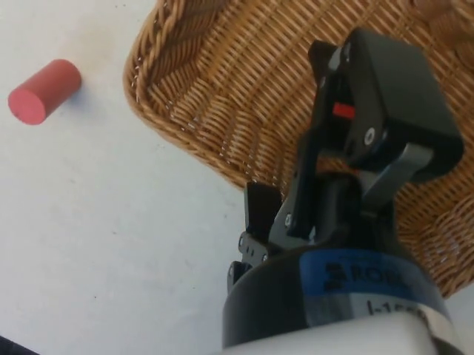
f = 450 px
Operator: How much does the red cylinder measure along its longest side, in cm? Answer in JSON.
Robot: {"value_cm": 6.3}
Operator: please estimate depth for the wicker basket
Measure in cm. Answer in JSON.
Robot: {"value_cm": 34.4}
